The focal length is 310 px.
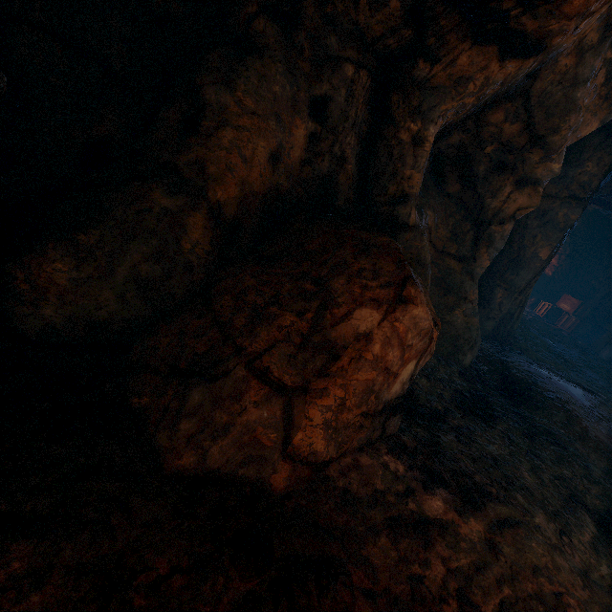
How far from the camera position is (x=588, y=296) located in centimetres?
1341

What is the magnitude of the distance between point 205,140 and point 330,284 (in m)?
1.46

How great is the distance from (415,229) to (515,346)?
5096mm

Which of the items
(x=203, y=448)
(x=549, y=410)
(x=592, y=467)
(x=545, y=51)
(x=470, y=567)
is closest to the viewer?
(x=203, y=448)

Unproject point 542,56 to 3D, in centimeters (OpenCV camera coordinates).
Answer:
(219, -230, 283)

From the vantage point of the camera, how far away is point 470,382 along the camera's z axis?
13.9 feet

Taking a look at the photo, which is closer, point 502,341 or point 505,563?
point 505,563

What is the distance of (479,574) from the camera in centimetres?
174

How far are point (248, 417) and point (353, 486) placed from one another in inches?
33.5

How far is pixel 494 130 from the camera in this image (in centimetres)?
364

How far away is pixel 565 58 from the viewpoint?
297 cm

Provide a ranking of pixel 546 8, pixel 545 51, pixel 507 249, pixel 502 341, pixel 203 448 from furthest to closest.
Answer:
1. pixel 502 341
2. pixel 507 249
3. pixel 545 51
4. pixel 546 8
5. pixel 203 448

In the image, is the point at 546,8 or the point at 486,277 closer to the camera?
the point at 546,8

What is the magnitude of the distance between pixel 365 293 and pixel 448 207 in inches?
126

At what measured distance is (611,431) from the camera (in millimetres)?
4289

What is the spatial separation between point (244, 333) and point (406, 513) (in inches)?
60.2

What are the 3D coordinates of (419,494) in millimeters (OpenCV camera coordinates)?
(754, 1257, 2037)

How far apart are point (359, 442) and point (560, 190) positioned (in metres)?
6.28

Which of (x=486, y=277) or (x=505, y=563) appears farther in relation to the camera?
(x=486, y=277)

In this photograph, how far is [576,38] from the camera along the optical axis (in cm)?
276

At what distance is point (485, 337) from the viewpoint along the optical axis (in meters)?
6.73

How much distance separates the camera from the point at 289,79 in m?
2.73

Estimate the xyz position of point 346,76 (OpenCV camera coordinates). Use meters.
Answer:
(0.38, -2.13, 2.84)
